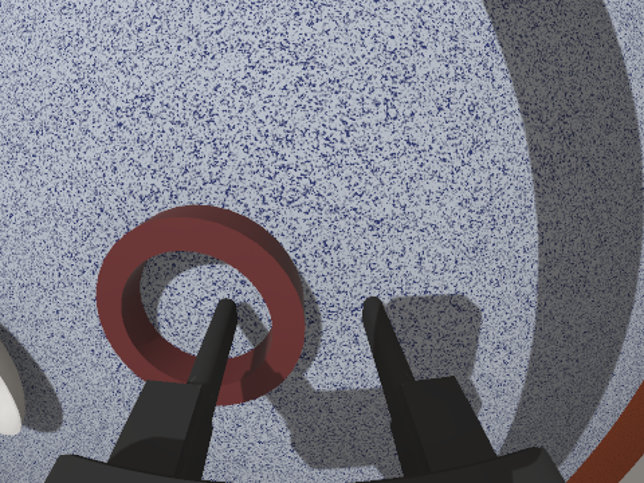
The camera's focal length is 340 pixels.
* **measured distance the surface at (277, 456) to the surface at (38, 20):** 0.32 m
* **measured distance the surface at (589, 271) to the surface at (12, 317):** 0.41 m
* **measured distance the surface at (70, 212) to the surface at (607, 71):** 0.33 m
